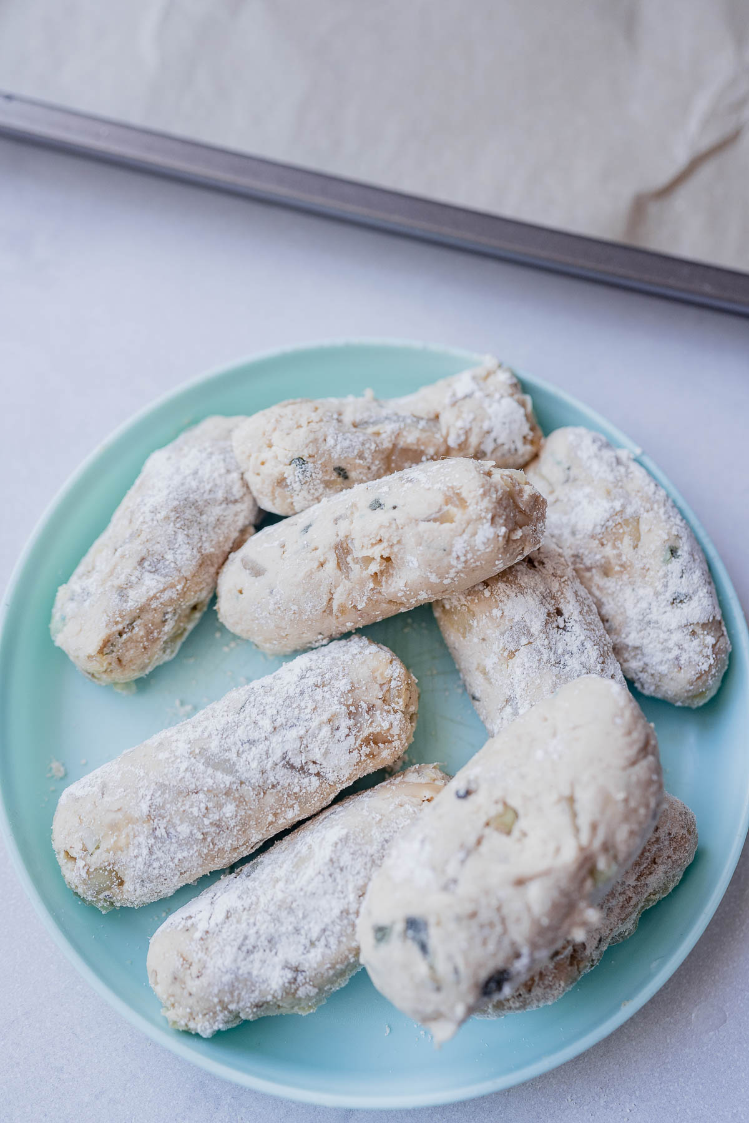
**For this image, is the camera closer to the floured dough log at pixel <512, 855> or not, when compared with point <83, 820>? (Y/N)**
Y

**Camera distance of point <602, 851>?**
approximately 25.5 centimeters

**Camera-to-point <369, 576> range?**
approximately 30.8 centimeters

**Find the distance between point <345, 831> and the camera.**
approximately 30.4 centimeters

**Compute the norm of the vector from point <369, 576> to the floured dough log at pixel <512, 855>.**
approximately 8.9 centimeters

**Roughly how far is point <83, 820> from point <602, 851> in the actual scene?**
approximately 14.5 centimeters

